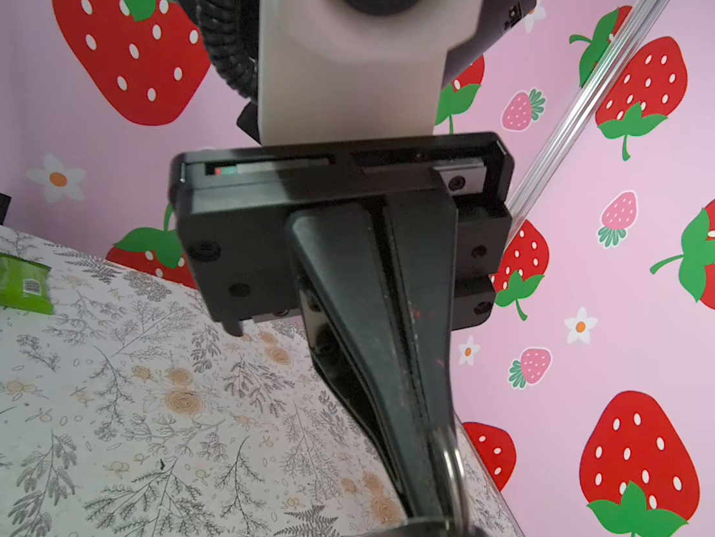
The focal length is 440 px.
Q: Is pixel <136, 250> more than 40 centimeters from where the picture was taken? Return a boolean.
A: True
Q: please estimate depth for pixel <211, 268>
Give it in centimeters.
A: 13.0
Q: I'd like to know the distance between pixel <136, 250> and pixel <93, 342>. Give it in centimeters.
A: 25.1
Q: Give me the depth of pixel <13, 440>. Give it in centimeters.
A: 41.9
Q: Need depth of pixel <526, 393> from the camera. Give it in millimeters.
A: 731
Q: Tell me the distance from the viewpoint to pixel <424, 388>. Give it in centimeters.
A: 10.0
